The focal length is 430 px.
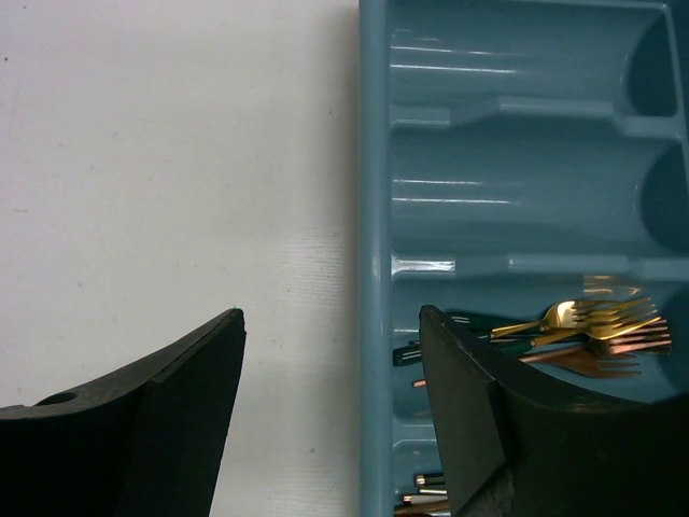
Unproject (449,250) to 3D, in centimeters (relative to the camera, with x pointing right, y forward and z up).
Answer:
(8.6, 35.6, 0.9)

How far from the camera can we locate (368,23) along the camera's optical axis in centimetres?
30.2

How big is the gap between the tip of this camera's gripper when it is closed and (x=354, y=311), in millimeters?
213

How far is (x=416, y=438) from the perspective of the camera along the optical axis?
0.300 m

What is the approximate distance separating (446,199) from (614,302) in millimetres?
164

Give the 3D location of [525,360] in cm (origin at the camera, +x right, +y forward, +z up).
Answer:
(14.9, 35.1, -8.2)

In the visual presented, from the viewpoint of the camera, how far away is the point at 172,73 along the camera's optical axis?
38.2cm

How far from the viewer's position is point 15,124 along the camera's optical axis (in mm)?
366

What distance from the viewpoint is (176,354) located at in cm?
10.0

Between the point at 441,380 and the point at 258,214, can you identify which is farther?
the point at 258,214

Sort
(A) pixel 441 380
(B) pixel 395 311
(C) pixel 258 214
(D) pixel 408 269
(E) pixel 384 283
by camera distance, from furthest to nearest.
1. (C) pixel 258 214
2. (B) pixel 395 311
3. (D) pixel 408 269
4. (E) pixel 384 283
5. (A) pixel 441 380

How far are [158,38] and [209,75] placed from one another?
2.36 inches

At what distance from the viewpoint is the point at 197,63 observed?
1.263 ft

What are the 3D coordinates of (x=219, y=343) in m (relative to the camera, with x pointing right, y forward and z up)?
(-0.036, 0.119, -0.023)

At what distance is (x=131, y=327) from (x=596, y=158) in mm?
419

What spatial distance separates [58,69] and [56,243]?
159 mm

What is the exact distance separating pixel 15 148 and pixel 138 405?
399mm

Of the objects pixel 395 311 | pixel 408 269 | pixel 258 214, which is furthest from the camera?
pixel 258 214

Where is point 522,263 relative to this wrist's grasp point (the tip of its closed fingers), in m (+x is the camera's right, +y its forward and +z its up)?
(0.129, 0.149, 0.018)

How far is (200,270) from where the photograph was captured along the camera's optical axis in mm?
358

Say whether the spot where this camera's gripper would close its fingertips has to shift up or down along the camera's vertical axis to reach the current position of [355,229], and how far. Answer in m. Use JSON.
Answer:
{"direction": "up", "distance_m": 0.047}

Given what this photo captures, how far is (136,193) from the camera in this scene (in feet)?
1.193

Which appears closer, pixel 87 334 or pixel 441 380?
pixel 441 380

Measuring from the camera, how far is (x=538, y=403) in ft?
0.211

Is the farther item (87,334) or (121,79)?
(121,79)

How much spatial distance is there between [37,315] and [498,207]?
396mm

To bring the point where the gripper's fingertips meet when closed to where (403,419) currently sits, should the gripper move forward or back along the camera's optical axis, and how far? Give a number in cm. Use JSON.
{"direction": "forward", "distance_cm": 15.3}
